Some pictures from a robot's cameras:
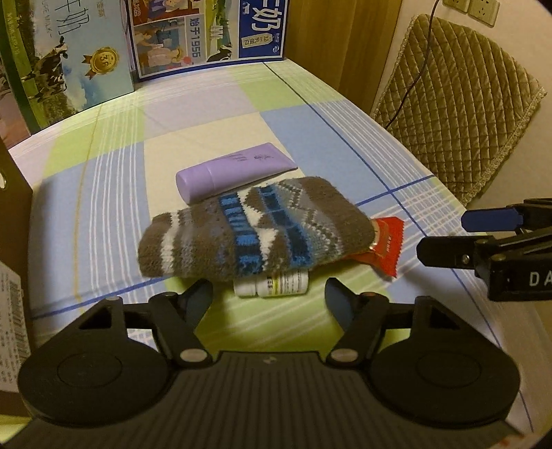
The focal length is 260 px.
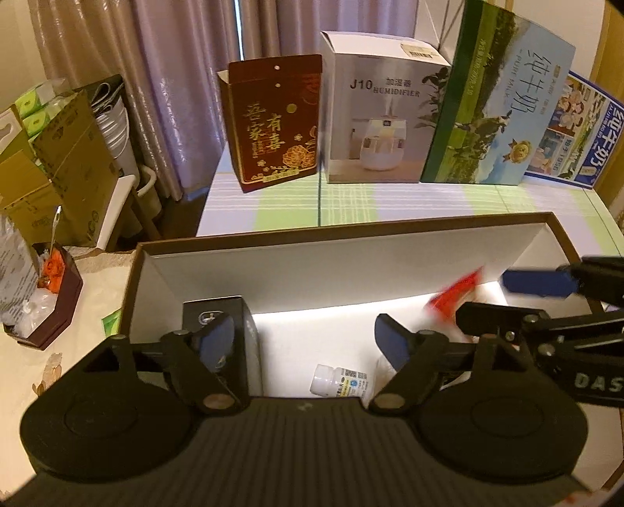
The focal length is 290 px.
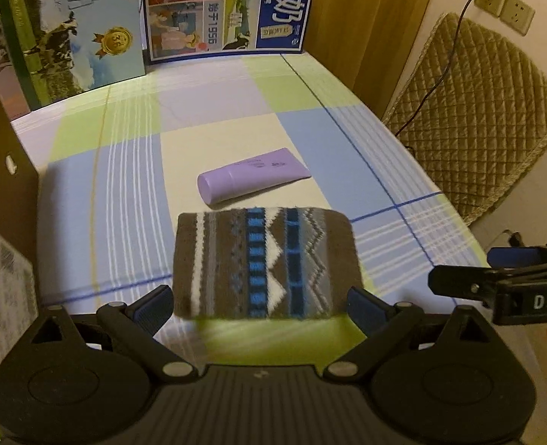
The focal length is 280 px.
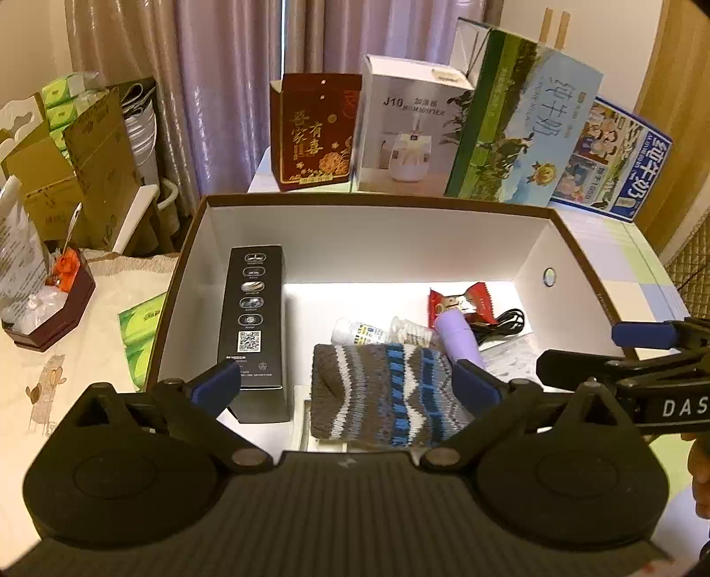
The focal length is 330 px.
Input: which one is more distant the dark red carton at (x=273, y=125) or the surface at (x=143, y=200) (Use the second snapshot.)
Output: surface at (x=143, y=200)
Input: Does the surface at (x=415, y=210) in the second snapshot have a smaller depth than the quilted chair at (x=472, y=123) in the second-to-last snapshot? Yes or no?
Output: yes
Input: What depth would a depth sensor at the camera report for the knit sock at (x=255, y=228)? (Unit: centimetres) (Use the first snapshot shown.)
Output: 14.8
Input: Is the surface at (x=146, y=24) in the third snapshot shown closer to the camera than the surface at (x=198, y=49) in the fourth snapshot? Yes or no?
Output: yes
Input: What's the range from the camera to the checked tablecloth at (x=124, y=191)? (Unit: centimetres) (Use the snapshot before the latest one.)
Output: 24.3
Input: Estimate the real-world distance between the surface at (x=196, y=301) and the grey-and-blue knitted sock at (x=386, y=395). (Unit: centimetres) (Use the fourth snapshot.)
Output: 15.4
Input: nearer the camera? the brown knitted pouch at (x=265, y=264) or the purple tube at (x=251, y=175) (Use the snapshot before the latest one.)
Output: brown knitted pouch
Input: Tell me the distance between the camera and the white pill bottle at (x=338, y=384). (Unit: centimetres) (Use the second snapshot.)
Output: 20.4
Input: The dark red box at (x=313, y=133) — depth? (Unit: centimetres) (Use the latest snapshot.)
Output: 40.1
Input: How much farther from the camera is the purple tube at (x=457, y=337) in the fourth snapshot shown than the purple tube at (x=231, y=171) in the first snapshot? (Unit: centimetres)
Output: 5.5
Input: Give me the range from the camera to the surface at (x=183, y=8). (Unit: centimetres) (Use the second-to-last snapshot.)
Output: 32.3
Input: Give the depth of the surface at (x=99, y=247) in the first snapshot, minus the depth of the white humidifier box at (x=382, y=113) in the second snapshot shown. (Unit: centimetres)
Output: -11.9
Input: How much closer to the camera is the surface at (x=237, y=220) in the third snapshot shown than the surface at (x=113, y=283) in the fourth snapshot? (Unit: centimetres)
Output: 43.8
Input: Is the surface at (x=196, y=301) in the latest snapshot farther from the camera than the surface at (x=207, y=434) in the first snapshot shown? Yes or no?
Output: yes
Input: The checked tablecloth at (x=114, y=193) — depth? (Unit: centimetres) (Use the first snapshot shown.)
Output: 21.2
